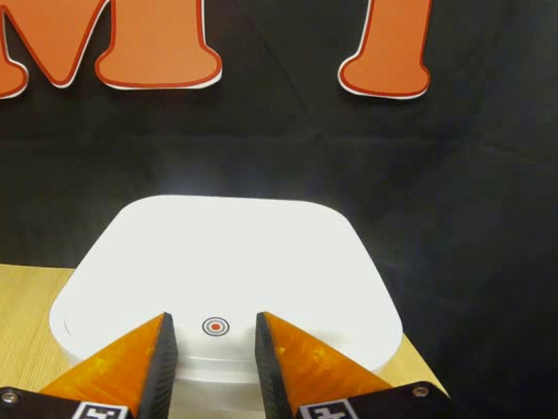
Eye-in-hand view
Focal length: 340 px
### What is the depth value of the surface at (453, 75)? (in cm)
42.9cm

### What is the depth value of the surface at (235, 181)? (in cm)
46.4cm

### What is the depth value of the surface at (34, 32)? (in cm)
23.7cm

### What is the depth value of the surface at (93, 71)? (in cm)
29.9cm

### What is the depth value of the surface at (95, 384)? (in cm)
8.0cm

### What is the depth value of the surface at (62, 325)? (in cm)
14.1cm

